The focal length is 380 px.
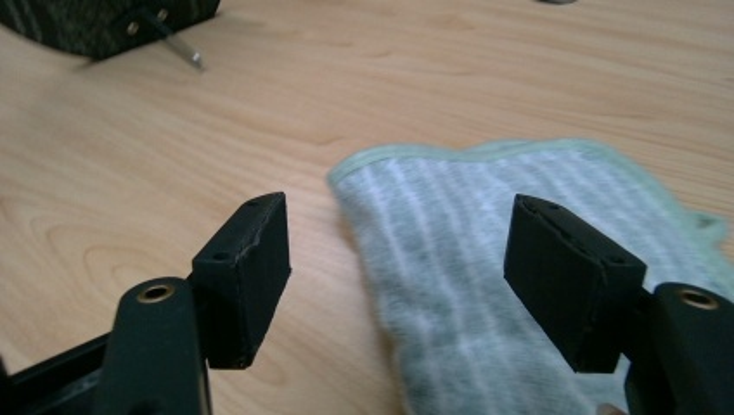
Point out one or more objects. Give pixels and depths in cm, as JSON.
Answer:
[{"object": "cloth", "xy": [468, 199], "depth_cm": 16.2}]

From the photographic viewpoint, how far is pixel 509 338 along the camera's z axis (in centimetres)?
12.8

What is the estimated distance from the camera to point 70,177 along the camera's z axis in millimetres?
221

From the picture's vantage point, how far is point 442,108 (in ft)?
0.795

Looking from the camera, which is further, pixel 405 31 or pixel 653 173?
pixel 405 31

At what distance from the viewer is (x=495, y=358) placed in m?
0.124

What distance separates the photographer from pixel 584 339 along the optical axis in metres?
0.068

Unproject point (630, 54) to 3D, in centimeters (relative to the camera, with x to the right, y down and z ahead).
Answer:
(19.1, -11.1, 27.0)

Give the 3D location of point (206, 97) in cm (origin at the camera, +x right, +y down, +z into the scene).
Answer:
(-11.1, -7.6, 26.1)

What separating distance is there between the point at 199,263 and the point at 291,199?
0.450ft

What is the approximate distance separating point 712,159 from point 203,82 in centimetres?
32.3

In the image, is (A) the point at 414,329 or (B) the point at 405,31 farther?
(B) the point at 405,31

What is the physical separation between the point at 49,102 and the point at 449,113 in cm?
28.1

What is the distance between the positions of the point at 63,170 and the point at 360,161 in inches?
7.41

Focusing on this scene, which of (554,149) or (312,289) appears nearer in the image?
(312,289)

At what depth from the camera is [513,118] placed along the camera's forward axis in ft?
0.765

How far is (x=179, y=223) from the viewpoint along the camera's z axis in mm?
197

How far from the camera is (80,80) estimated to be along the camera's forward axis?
0.282 metres
